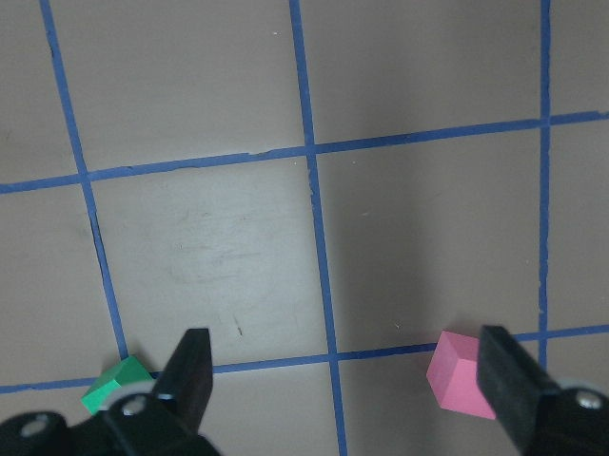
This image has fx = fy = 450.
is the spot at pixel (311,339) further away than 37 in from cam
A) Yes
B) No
B
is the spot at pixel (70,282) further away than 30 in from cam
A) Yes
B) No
B
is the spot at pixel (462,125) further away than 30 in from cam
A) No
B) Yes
A
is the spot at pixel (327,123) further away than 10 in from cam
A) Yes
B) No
A
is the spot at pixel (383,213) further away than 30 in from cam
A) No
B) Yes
A
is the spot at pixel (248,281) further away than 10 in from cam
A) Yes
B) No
A
